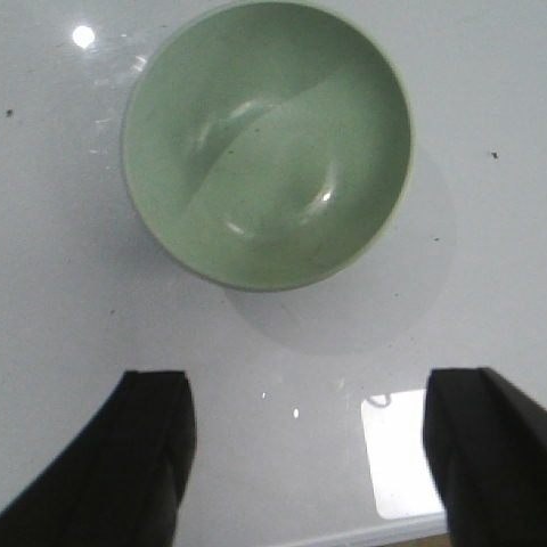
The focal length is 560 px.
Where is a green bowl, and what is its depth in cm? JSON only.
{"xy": [268, 128], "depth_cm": 32.1}
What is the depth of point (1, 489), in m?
0.309
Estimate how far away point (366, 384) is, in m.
0.309
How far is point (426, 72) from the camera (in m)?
0.322
